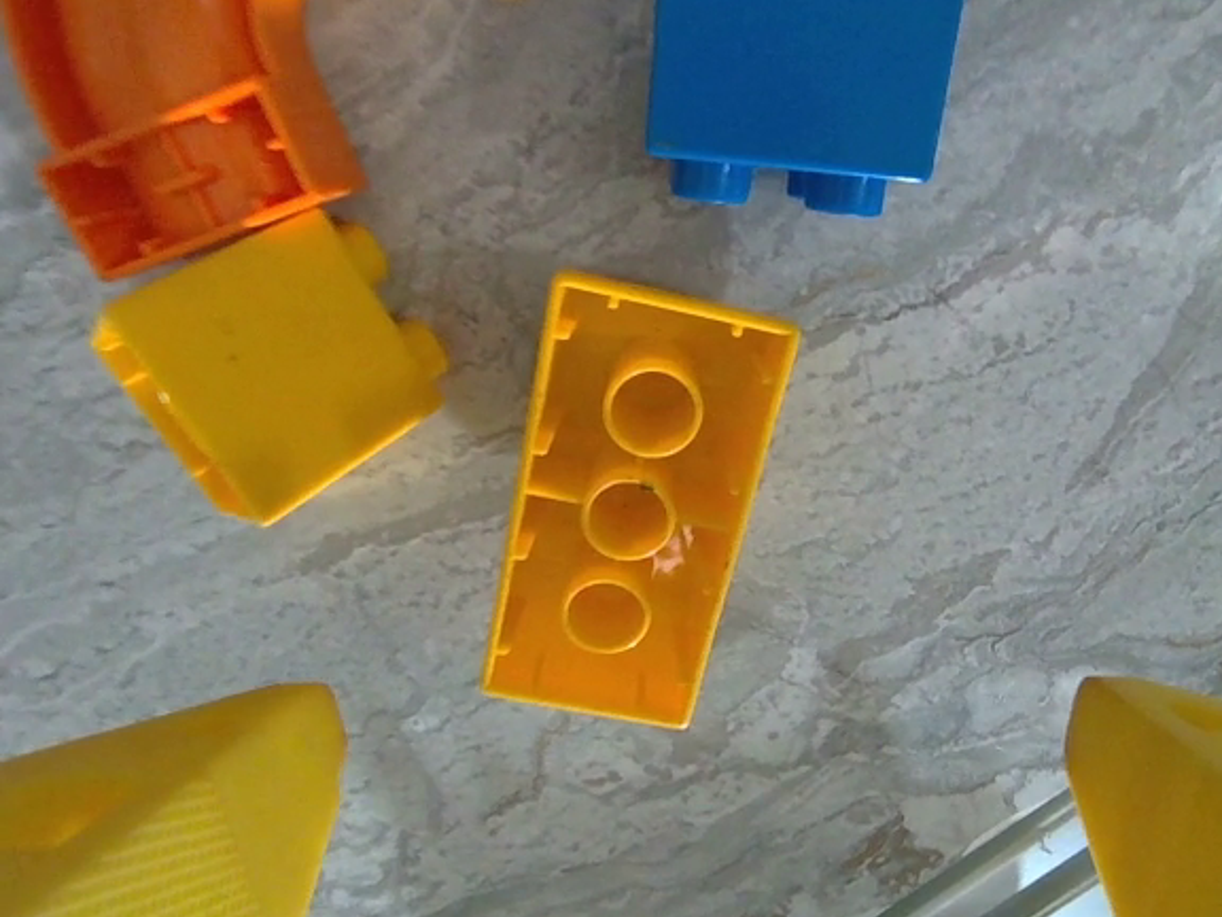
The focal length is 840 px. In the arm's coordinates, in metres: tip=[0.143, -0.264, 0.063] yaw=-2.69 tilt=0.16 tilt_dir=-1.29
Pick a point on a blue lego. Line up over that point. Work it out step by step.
Blue lego: pixel (809, 20)
Where the gripper would land: (695, 604)
Gap right in the picture: about 0.012 m
Gap up in the picture: about 0.074 m
Picture right, in the arm's axes = (cos(yaw), sin(yaw)) = (cos(-2.69), sin(-2.69)) = (-0.900, -0.436)
Picture up, in the arm's axes = (-sin(yaw), cos(yaw)) = (0.436, -0.900)
Move = gap right * picture right + gap up * picture up = 0.012 * (-0.900, -0.436) + 0.074 * (0.436, -0.900) = (0.021, -0.072) m
Target = tip + move = (0.143, -0.264) + (0.021, -0.072) = (0.164, -0.336) m
Distance to move = sqrt(0.021^2 + (-0.072)^2) = 0.075 m
Lined up already (within 0.02 m)? 0.075 >= 0.02, so no
